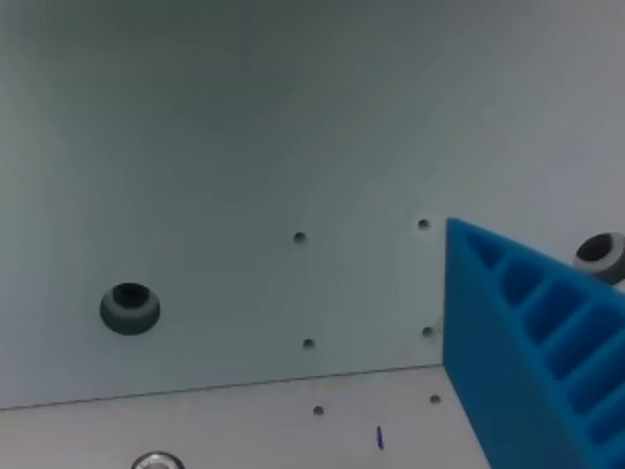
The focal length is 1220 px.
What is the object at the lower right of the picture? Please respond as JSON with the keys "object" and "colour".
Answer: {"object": "ribbed, tapered gripper finger", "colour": "blue"}
does the camera sit more than 24 centimetres from the point at 255,257
Answer: yes
If I'm looking through this camera, how far away is the grey table located at 205,33? Give it in centimeters. Number only.
Answer: 32.9
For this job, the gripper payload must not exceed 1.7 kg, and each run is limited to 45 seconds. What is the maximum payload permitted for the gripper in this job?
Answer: The maximum permitted payload is 1.7 kg.
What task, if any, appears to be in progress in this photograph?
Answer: No clear task; nothing visibly being handled
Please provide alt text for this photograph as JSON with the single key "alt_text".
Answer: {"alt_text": "A blue ribbed gripper finger in front of a pale grey surface with small holes, dark round fittings and a thin seam."}
